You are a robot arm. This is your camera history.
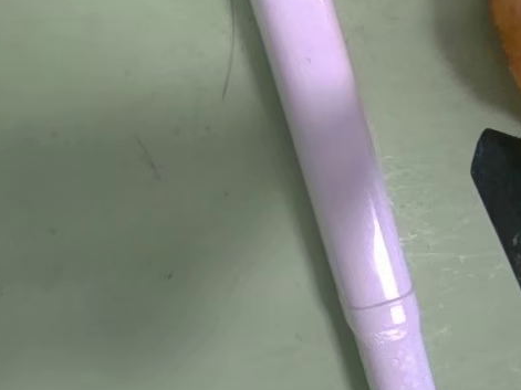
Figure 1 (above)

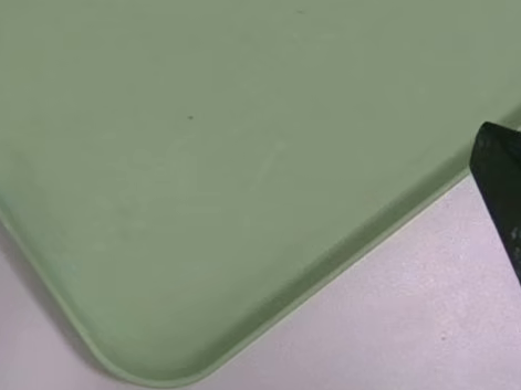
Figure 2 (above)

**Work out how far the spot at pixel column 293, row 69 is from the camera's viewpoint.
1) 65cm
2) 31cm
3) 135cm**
2

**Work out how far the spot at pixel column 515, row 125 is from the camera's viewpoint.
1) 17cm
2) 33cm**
2

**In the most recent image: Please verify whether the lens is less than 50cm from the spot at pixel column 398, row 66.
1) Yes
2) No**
1

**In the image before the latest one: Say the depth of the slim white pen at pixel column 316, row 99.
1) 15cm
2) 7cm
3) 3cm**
1

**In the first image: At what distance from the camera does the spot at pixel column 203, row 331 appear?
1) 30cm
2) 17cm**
2

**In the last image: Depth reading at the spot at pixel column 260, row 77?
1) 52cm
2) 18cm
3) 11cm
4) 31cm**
4

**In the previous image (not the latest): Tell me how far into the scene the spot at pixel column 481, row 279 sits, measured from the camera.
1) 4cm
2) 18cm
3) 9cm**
2

